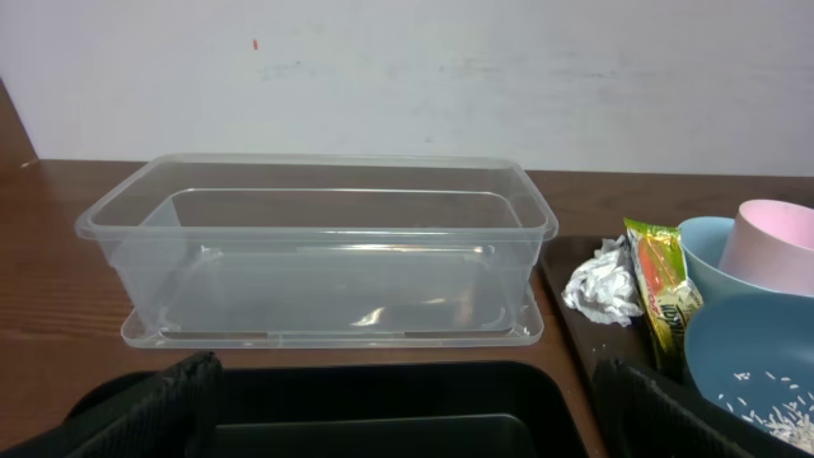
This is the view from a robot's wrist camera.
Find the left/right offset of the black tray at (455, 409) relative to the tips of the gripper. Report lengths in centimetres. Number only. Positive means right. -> 3
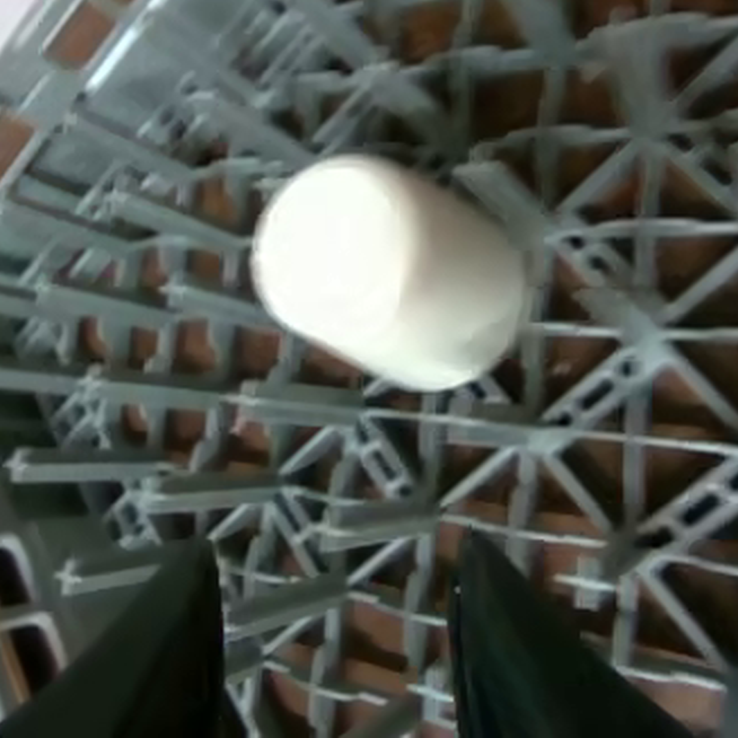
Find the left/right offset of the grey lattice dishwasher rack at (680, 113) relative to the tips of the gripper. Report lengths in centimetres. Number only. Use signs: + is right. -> 13
